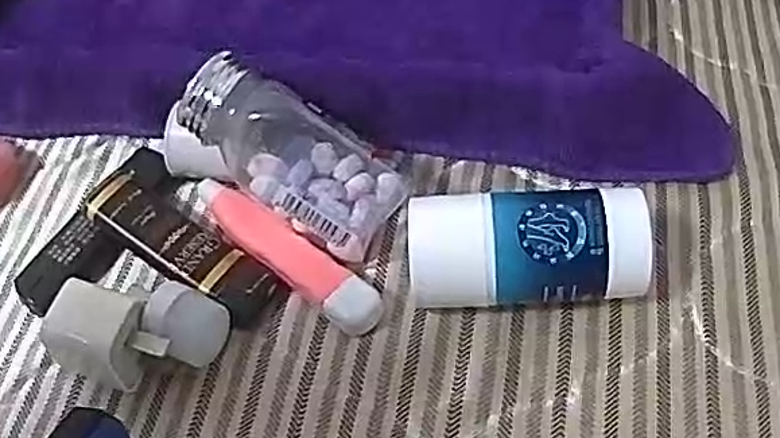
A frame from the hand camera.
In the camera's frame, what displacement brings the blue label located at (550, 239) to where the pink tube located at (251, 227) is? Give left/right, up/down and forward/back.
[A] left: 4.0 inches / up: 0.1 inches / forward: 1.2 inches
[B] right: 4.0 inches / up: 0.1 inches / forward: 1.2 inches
A
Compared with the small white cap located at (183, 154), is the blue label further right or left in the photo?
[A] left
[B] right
B
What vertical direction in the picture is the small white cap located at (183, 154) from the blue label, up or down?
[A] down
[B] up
B
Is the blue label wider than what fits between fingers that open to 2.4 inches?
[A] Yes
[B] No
B
